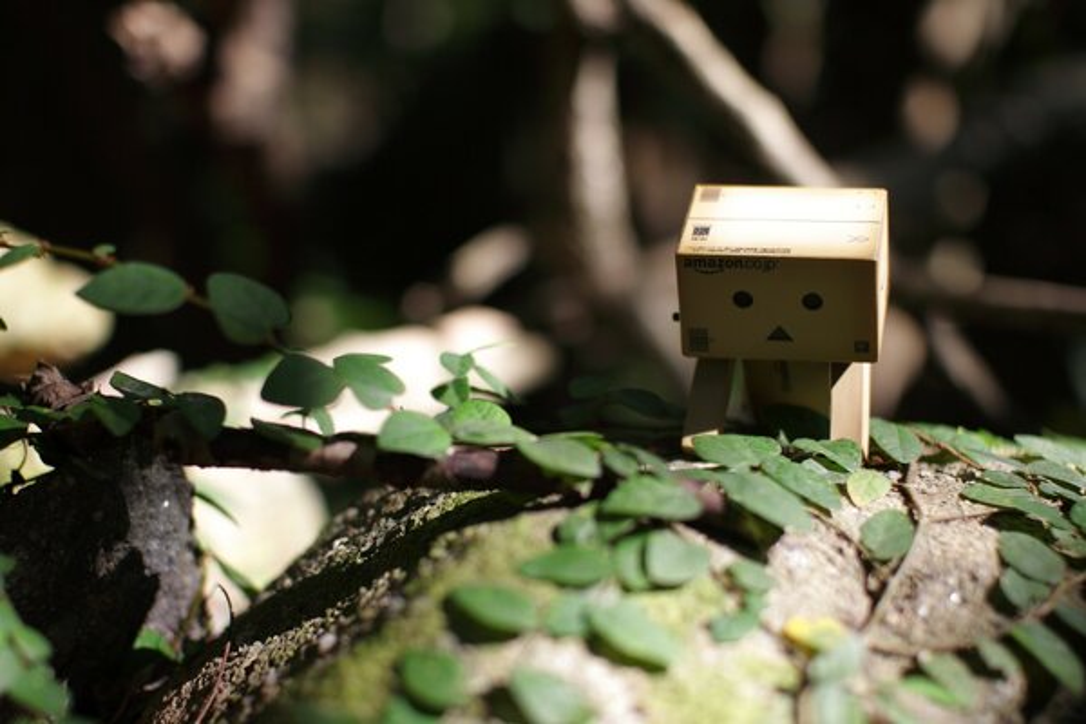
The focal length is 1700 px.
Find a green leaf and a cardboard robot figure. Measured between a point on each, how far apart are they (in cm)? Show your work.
Green leaf: at (136, 290), depth ≈ 37.0 cm
Cardboard robot figure: at (782, 304), depth ≈ 40.6 cm
Difference across the image ≈ 14.5 cm
Depth difference = 40.6 − 37.0 = 3.6 cm
Distance = √(difference across the image² + depth difference²) = √(14.5² + 3.6²) = 14.9 cm
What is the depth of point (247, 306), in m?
0.379
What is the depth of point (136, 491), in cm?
41.6
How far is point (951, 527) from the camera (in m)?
0.389
